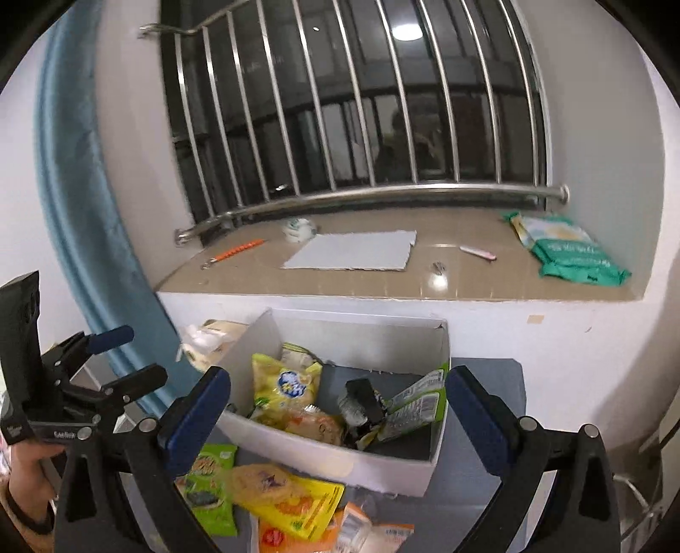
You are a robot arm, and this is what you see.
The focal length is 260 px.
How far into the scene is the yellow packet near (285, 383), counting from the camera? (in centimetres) 32.5 centimetres
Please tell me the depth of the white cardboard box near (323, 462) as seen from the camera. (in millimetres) 230 millimetres
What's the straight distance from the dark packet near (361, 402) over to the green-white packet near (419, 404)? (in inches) 2.6 inches
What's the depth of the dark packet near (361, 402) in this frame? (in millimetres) 278 millimetres
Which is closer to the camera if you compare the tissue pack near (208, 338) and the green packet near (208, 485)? The green packet
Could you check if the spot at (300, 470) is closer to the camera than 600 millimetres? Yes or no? Yes
